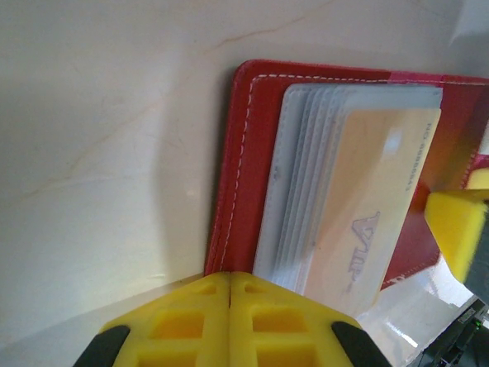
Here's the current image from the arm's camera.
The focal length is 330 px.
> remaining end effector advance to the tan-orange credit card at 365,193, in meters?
About 0.02 meters along the axis.
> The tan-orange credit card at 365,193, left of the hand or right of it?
The tan-orange credit card at 365,193? right.
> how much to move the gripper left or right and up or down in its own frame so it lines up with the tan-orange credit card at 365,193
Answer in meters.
Shift 0.04 meters to the right and 0.02 meters up.
